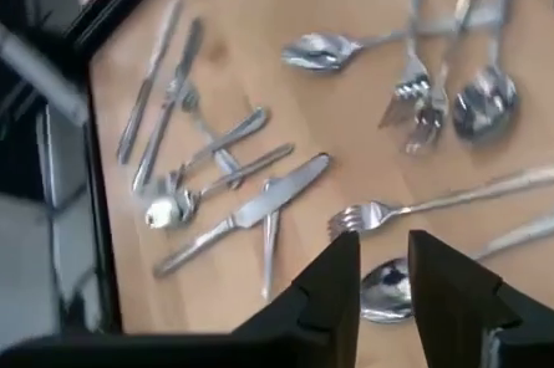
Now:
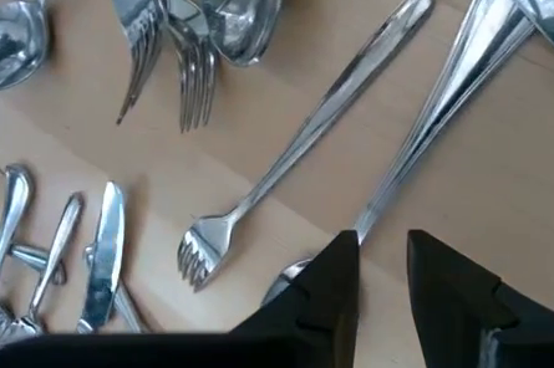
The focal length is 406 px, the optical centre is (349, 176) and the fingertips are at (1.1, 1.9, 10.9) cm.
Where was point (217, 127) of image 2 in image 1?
[416, 160]
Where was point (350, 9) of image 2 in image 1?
[524, 151]
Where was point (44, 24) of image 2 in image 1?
[347, 56]
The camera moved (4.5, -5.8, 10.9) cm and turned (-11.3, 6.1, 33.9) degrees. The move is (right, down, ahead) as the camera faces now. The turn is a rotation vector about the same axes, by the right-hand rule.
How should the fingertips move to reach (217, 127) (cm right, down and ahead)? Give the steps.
Match in image 1: (416, 160)
Lens distortion: small
Corrected for the turn = (416, 160) rotated by (11.3, -6.1, -33.9) degrees = (332, 60)
Shift in x = 332 - 217 = 115 px
Pixels from centre = 332 - 349 = -17 px
Depth = (focal length * move right - pixels from centre * move ahead) / shift = (406 * 4.5 - (-17) * 10.9) / 115 = (1827 - (-185.3)) / 115 = 2012.3 / 115 = 17.5 cm
Right of the camera = (x - centre x) * depth / focal length = (217 - 349) * 17.5 / 406 = -5.7 cm
Down from the camera = (y - centre y) * depth / focal length = (127 - 176) * 17.5 / 406 = -2.1 cm
Offset = (right, down, depth) - fingertips = (-5.7, -2.1, 17.5) - (1.1, 1.9, 10.9) = (-6.8, -4.0, 6.6) cm
Would closing now pinch that exact spot? no
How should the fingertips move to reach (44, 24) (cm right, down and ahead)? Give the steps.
Match in image 1: (347, 56)
Lens distortion: small
Corrected for the turn = (347, 56) rotated by (11.3, -6.1, -33.9) degrees = (206, 2)
Shift in x = 206 - 44 = 162 px
Pixels from centre = 206 - 349 = -143 px
Depth = (focal length * move right - pixels from centre * move ahead) / shift = (406 * 4.5 - (-143) * 10.9) / 162 = (1827 - (-1558.7)) / 162 = 3385.7 / 162 = 20.9 cm
Right of the camera ~ -16.0 cm
Down from the camera ~ -8.0 cm
Offset = (right, down, depth) - fingertips = (-16.0, -8.0, 20.9) - (1.1, 1.9, 10.9) = (-17.1, -9.9, 10.0) cm
Would closing now pinch that exact spot? no
